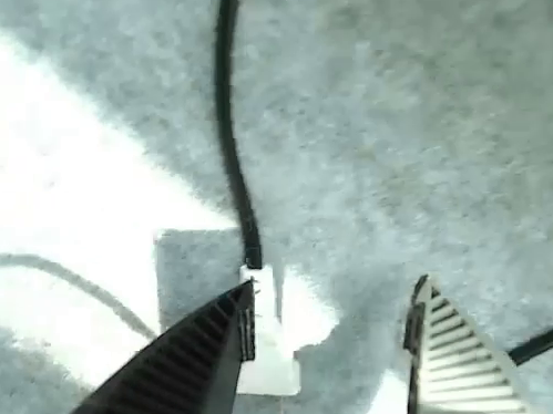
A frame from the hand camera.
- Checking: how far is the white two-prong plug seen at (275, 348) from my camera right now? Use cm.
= 15.5
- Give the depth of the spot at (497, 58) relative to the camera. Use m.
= 0.127
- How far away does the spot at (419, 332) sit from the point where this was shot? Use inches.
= 4.1
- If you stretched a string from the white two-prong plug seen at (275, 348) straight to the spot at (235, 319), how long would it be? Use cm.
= 4.5
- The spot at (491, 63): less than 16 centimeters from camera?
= Yes
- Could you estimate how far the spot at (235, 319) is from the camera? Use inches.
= 4.5
